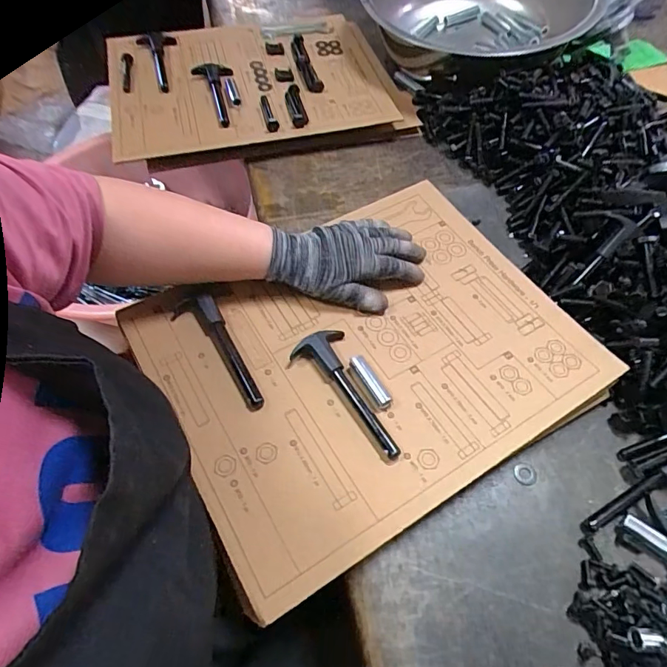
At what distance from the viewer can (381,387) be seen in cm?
41.3

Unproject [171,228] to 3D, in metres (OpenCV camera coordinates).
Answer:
(-0.139, -0.091, 0.401)

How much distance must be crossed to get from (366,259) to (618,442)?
29.8 centimetres

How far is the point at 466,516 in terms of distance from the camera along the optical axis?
0.40 meters

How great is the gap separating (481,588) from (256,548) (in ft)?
0.60

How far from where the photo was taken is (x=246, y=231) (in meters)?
0.42

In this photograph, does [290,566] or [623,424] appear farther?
[623,424]

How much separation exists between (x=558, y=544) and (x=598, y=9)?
0.69 meters

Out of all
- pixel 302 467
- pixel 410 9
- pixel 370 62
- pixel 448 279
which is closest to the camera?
pixel 302 467

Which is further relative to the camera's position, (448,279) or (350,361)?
(448,279)

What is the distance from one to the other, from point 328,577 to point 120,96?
0.67 meters

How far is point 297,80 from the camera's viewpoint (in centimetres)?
67.2

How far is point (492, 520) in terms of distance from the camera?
1.310 feet

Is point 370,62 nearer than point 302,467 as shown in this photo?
No

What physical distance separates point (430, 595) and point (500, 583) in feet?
0.19

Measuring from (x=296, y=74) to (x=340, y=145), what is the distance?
0.14 meters

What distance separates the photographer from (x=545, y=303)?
48.3 cm

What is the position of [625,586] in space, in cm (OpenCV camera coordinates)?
(23.0, 19.9, 36.8)

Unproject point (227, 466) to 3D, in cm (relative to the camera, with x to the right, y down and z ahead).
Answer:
(-8.5, 10.6, 37.3)

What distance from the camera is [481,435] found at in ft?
1.29

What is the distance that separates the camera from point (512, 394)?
41.7 centimetres

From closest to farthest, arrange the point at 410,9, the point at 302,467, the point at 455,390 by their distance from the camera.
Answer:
the point at 302,467, the point at 455,390, the point at 410,9

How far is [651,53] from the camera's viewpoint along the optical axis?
2.797 ft
